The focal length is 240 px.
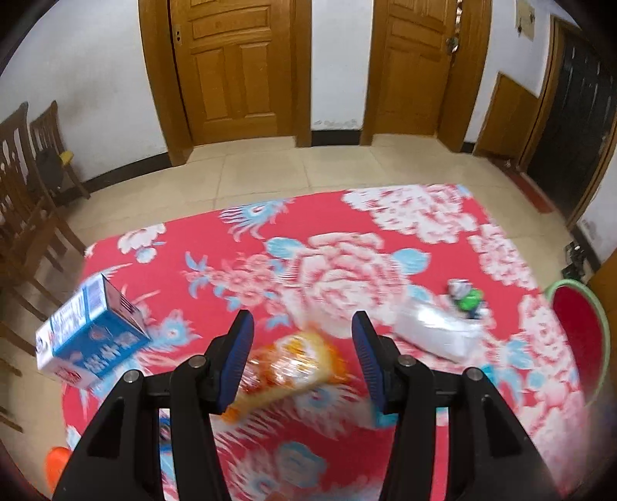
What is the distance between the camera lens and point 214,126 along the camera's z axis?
1.491m

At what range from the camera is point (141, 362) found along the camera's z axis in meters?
0.153

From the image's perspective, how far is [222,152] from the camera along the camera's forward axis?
1.489m

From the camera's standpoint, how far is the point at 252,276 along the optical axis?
0.691 feet

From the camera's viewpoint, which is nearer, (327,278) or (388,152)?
(327,278)

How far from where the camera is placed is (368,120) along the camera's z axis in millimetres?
1403

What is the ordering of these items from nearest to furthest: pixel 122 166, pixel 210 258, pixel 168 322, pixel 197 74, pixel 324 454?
pixel 324 454 → pixel 168 322 → pixel 210 258 → pixel 197 74 → pixel 122 166

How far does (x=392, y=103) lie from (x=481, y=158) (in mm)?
1012

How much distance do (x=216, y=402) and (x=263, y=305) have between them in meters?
0.132

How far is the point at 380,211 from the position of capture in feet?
0.872

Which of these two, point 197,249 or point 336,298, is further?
point 197,249

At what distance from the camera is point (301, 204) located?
0.272 meters

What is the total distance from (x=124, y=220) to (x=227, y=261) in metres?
1.358

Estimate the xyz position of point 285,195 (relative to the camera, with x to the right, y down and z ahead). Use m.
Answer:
(-0.104, -0.305, 1.177)

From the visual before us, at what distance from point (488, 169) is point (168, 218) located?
7.955 ft

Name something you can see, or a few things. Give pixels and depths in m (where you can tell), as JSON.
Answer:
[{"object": "orange snack wrapper", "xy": [287, 374], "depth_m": 0.137}, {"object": "white plastic bag", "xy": [438, 333], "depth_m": 0.147}, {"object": "red floral table", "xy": [309, 224], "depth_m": 0.251}, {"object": "blue-and-white milk carton", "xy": [87, 333]}, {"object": "small green toy", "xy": [469, 299], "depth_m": 0.171}]

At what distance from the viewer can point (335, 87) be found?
1.188 m

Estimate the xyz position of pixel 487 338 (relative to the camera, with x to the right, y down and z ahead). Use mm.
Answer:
(169, 78, 162)
